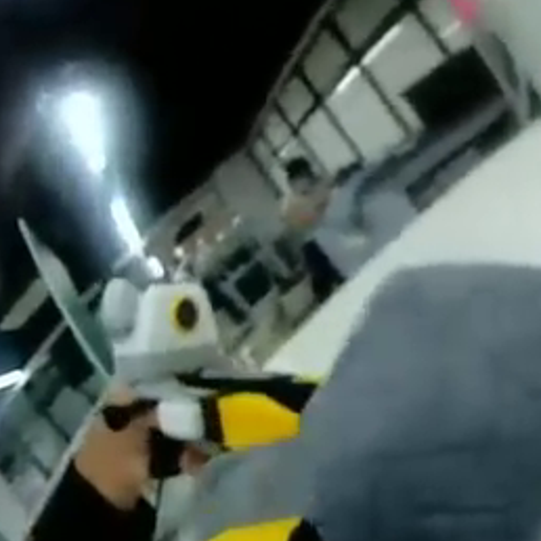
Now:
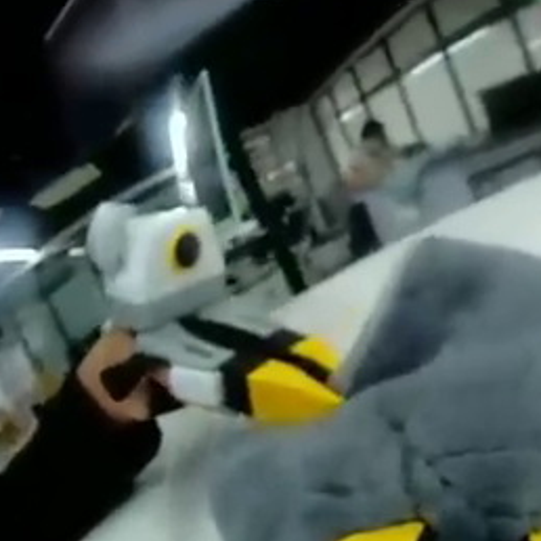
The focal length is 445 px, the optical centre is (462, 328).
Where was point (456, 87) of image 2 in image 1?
[379, 94]
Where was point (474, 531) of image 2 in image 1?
moved
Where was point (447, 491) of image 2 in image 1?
moved
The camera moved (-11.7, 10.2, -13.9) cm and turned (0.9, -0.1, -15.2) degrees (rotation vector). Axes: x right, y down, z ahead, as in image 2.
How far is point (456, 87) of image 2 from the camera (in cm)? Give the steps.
Same point in image 1: (379, 94)
Lens distortion: too large to triangulate
Depth ≈ 425.9 cm
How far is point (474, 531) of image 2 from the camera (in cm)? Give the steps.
Same point in image 1: it moved, so can't triangulate
Depth ≈ 10.9 cm
